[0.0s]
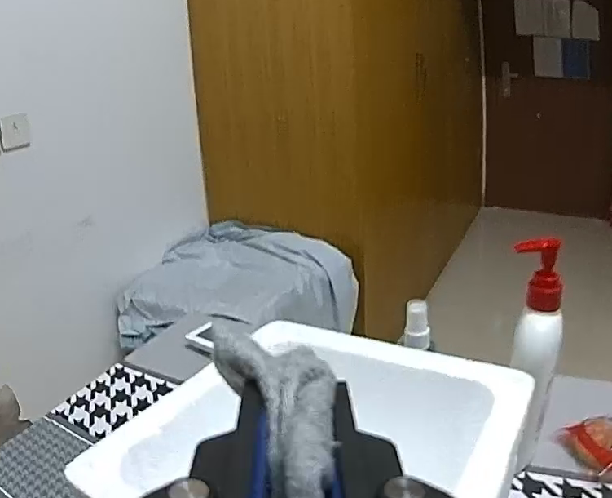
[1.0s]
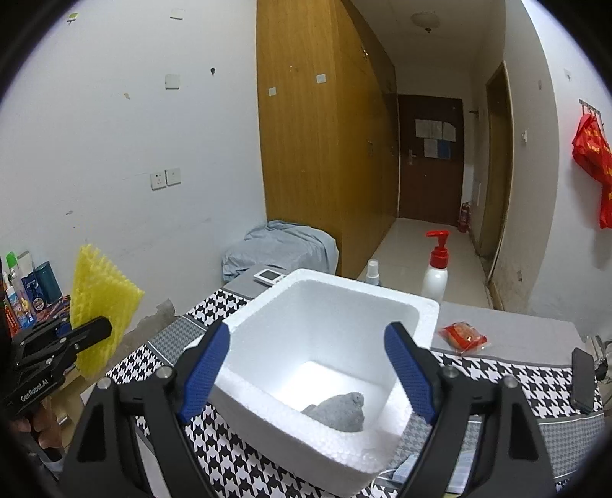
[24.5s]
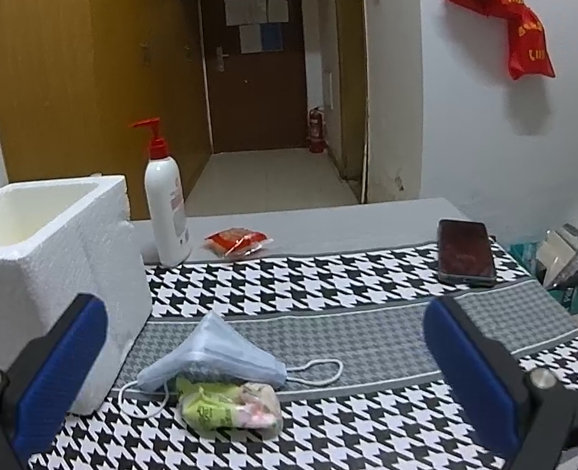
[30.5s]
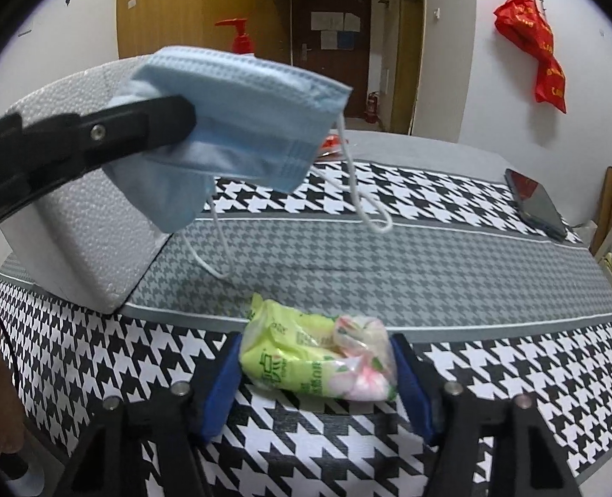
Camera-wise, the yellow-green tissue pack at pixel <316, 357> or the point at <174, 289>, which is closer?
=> The yellow-green tissue pack at pixel <316, 357>.
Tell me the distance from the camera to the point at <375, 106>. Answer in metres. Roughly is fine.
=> Around 3.08 meters.
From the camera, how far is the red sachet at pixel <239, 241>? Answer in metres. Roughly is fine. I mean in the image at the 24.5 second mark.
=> Around 0.51 meters.
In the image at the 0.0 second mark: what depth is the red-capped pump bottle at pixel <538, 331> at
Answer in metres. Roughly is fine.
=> Around 0.33 meters.
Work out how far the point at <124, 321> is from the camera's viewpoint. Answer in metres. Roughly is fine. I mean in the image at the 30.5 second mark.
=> Around 0.15 meters.
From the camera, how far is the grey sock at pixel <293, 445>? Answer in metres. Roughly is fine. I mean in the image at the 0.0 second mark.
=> Around 0.09 meters.
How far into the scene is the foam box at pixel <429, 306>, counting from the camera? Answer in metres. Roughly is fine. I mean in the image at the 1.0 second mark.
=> Around 0.20 meters.
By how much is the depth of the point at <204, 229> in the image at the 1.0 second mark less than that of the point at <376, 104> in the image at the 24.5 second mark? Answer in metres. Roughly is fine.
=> 0.69 meters.
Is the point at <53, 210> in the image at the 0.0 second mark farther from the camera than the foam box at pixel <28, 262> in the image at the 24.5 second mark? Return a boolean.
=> True
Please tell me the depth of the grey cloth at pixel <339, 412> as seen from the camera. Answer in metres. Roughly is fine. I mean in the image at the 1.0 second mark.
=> Around 0.22 meters.
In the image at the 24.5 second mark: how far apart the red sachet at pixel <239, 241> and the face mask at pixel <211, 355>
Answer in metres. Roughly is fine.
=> Around 0.26 meters.
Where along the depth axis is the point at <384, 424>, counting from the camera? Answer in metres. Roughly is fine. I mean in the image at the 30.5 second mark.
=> Around 0.10 meters.
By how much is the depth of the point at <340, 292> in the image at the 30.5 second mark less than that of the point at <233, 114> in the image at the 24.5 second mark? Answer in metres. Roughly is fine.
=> 3.63 meters.
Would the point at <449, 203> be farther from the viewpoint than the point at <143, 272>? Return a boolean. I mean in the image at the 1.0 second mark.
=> True
